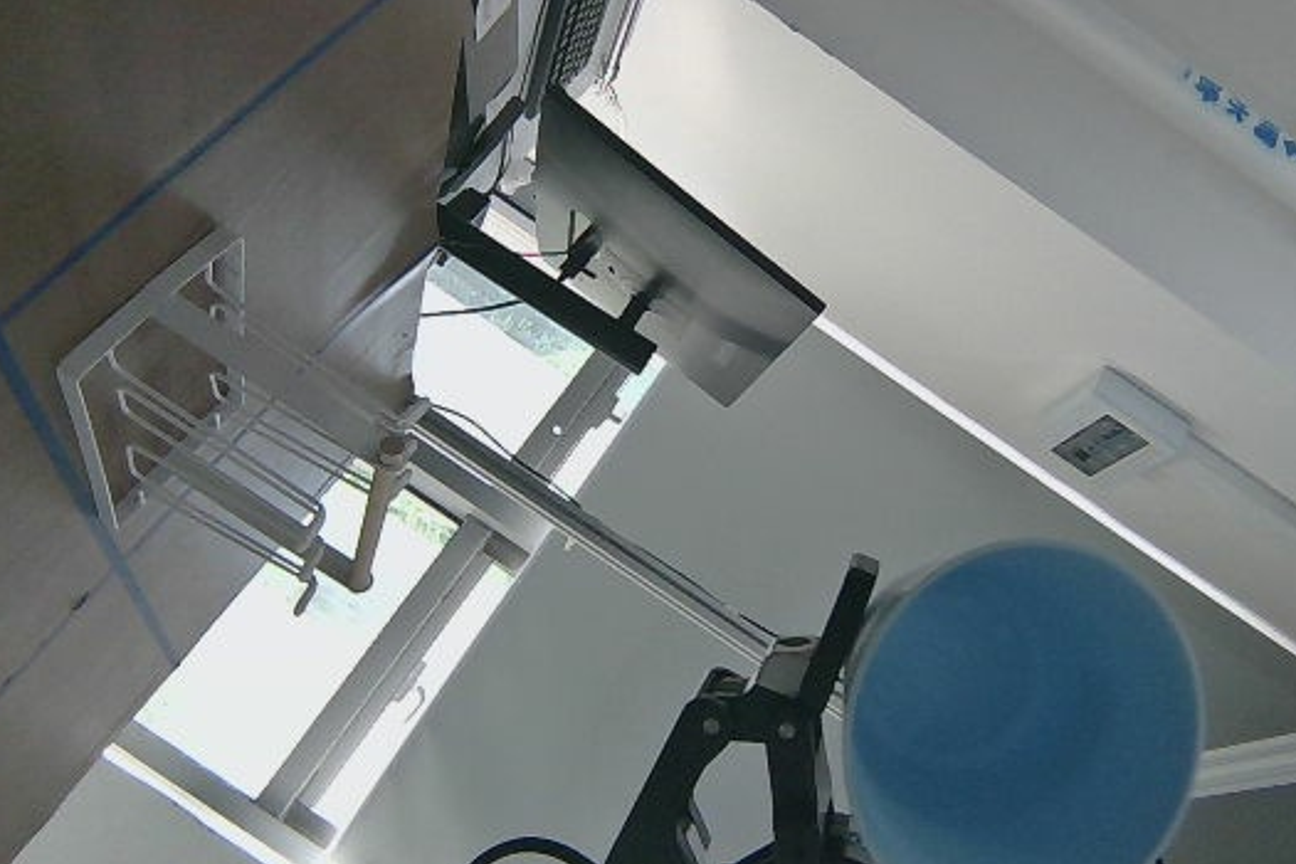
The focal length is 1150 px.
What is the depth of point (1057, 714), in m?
0.286
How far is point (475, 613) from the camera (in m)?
2.734
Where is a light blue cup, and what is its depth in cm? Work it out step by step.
Location: (1025, 729)
Opposite edges: (845, 738), (1200, 738)
Size in the image = 1200 - 845 = 355 px
True size ~ 8.4 cm
Distance from the camera = focal length * true size / size in the image = 1150 * 8.4 / 355 = 27.2 cm
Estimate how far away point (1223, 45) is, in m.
2.581
